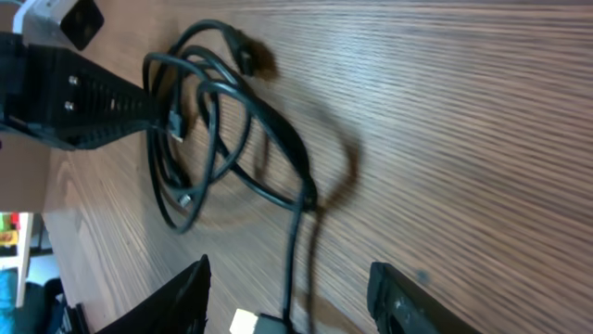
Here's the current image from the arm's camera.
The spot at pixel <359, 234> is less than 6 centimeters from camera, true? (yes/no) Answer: No
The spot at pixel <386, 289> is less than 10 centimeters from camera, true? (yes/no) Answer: Yes
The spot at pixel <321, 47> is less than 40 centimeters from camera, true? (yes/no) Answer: Yes
